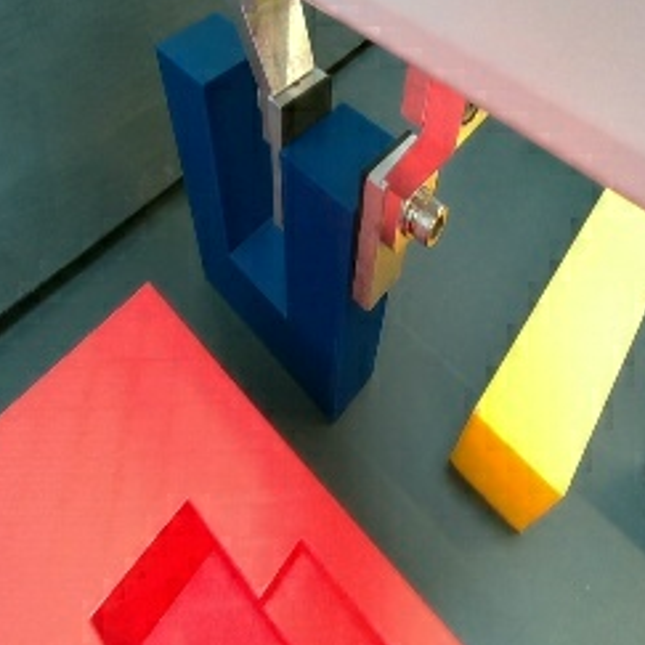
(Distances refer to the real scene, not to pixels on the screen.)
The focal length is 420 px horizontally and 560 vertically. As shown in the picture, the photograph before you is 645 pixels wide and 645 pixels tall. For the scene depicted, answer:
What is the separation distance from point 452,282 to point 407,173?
13.6 cm

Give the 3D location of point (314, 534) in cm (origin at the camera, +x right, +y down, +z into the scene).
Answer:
(-0.2, 4.7, 12.2)

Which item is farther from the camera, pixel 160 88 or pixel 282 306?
pixel 160 88

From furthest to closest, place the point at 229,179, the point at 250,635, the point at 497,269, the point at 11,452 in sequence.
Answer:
1. the point at 497,269
2. the point at 229,179
3. the point at 250,635
4. the point at 11,452

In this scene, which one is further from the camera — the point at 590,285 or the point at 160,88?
the point at 160,88

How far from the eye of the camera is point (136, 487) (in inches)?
4.95

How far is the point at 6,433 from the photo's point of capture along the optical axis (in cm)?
13.1

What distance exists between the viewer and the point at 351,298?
155mm

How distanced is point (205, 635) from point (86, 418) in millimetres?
72

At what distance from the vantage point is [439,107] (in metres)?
0.100

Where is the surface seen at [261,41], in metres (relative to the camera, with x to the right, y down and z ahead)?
(-0.019, -0.065, 0.128)

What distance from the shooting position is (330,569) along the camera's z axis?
118mm

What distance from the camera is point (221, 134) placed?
0.173 m

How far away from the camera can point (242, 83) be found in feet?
0.557

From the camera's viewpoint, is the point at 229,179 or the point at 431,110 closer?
the point at 431,110

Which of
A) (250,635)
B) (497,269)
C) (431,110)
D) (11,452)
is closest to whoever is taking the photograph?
(431,110)

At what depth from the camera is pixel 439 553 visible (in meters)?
0.173

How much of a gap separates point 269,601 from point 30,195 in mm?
201

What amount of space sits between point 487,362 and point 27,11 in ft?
0.903

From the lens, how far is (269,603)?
121 mm

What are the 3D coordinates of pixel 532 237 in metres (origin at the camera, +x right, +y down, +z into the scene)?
(0.129, -0.039, 0.259)

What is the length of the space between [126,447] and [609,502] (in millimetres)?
200

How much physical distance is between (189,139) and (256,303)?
66 millimetres
